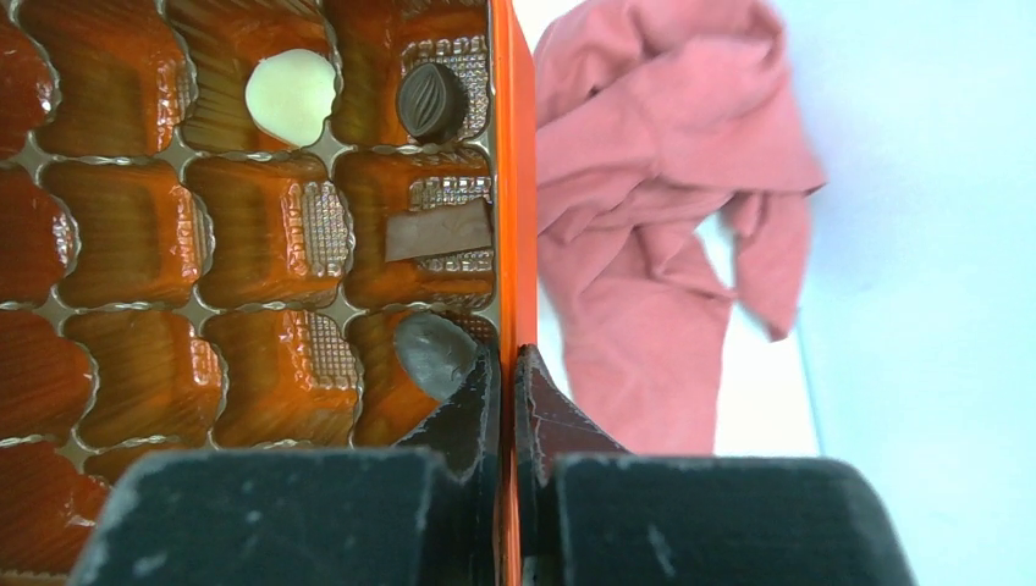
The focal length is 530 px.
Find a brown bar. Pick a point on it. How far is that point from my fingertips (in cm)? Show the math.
Where the fingertips would meet: pixel (509, 354), depth ≈ 15.0 cm
Brown bar: pixel (437, 232), depth ≈ 16.9 cm
Forward = object depth - fingertip depth = 16.9 - 15.0 = 1.9 cm
Right of the fingertips ≈ -2.3 cm
Down from the fingertips ≈ -3.7 cm
Straight-line distance = sqrt(forward^2 + right^2 + down^2) = sqrt(1.9^2 + (-2.3)^2 + (-3.7)^2) = 4.8 cm
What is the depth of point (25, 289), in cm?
17.0
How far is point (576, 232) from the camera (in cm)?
35.4
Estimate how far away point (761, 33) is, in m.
0.343
